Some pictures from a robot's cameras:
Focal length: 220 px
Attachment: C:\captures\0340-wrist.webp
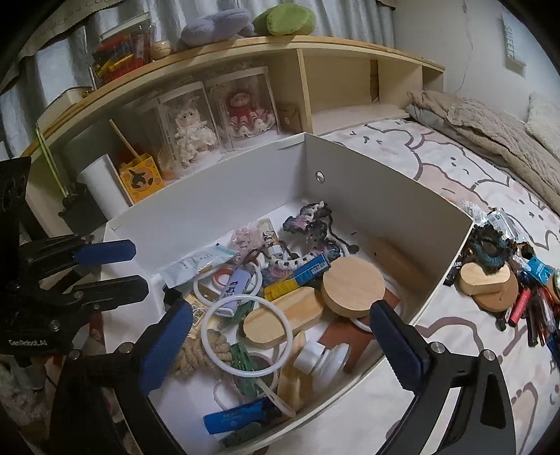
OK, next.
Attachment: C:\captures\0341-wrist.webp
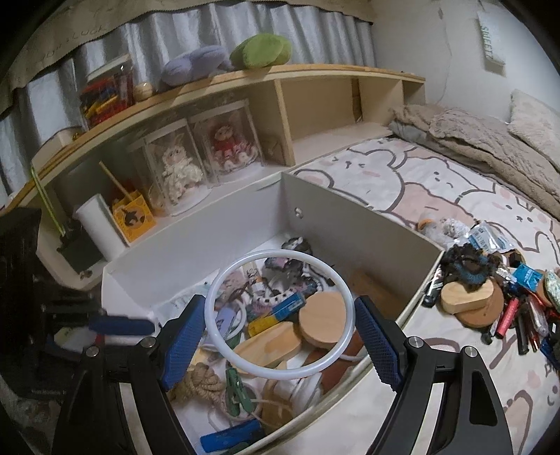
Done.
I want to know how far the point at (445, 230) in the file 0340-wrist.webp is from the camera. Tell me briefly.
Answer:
About 174 mm from the camera.
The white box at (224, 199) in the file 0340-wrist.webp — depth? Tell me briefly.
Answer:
288 mm from the camera.
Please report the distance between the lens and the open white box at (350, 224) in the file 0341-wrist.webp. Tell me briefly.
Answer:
Roughly 262 mm.
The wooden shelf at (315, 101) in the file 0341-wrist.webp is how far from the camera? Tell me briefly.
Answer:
It's 783 mm away.
